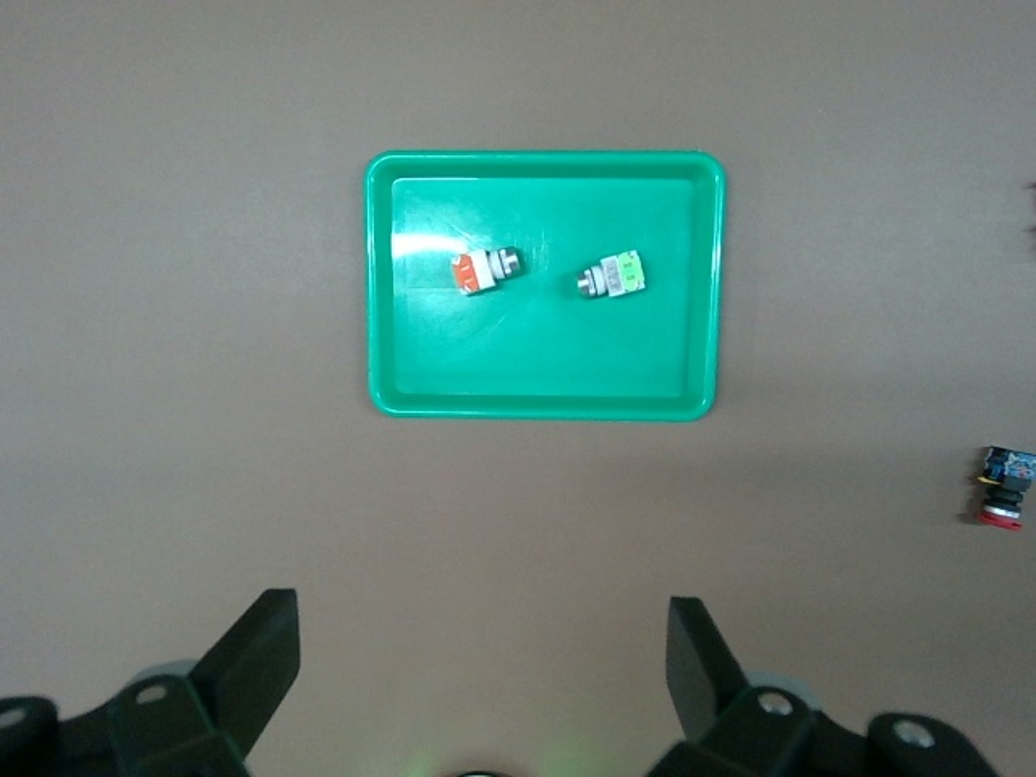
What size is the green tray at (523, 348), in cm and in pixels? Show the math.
Physical size ≈ 33.5 cm
Edges: (368, 285), (719, 285)
Size in the image = 719 - 368 = 351 px
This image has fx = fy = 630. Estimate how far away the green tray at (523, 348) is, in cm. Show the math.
Distance = focal length * physical size / size in the image = 630 * 33.5 / 351 = 60.1 cm
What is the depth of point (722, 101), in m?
0.59
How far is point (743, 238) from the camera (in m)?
0.61
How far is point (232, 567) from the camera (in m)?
0.68
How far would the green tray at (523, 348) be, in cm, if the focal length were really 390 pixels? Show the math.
Distance = focal length * physical size / size in the image = 390 * 33.5 / 351 = 37.2 cm
